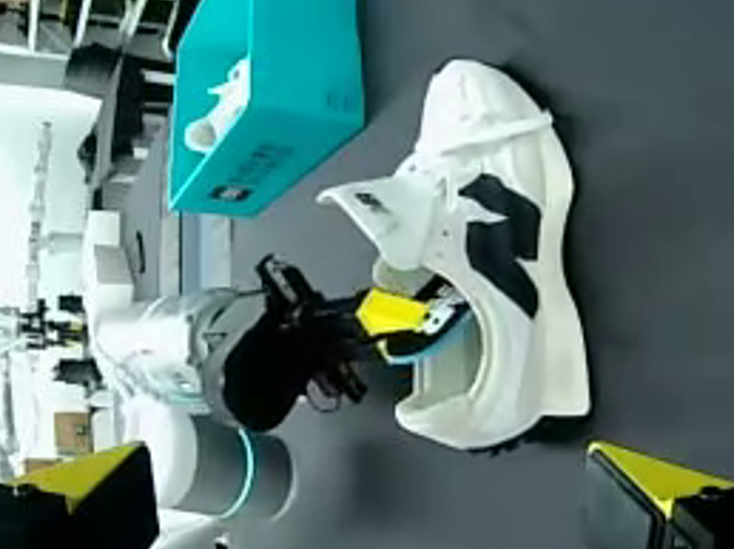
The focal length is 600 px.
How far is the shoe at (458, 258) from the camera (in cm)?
41.3
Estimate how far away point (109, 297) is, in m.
2.01
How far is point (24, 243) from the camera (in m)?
4.31
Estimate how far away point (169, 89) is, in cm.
389.6
